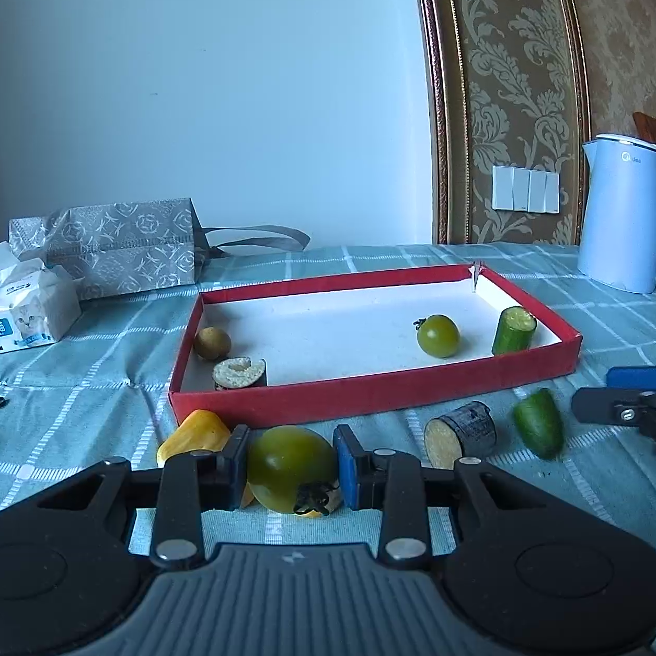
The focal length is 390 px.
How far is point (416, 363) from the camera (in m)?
0.303
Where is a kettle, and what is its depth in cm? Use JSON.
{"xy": [620, 243], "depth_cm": 40.6}
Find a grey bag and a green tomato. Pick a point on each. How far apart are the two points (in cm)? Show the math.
Grey bag: at (123, 248), depth ~ 48.6 cm
Green tomato: at (286, 458), depth ~ 12.7 cm
Offset in the image plane ~ 28.0 cm
Depth offset = 48.6 - 12.7 = 35.9 cm
Straight-line distance = sqrt(offset in the image plane**2 + depth offset**2) = sqrt(28.0**2 + 35.9**2) = 45.5 cm
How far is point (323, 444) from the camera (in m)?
0.134
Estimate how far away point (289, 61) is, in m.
0.619
